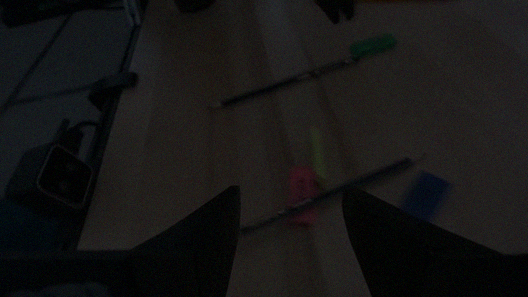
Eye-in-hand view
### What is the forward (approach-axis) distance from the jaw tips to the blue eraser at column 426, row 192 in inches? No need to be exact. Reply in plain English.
The fingertips would draw even with the blue eraser at column 426, row 192 after a forward move of 3in.

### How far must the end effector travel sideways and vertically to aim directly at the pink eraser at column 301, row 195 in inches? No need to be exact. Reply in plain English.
Getting the TCP in line with the pink eraser at column 301, row 195 takes 1in right and 2in down.

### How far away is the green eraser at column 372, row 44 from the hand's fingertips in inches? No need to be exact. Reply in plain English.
Measured from the fingertips, the green eraser at column 372, row 44 is 10in away.

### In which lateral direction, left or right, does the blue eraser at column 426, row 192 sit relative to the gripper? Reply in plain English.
Relative to my fingers, the blue eraser at column 426, row 192 is on my right.

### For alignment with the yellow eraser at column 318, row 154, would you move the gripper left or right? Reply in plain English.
For alignment with the yellow eraser at column 318, row 154, the direction of travel is right.

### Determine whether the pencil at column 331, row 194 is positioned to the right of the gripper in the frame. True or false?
true

